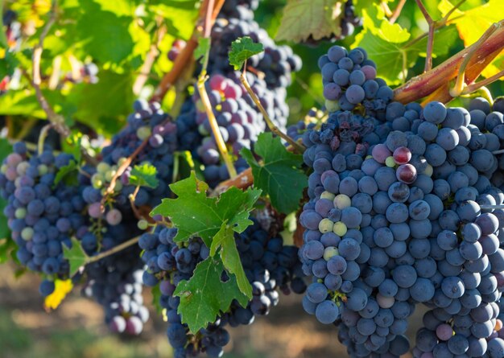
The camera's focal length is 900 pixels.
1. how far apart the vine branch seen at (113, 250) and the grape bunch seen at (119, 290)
89 mm.
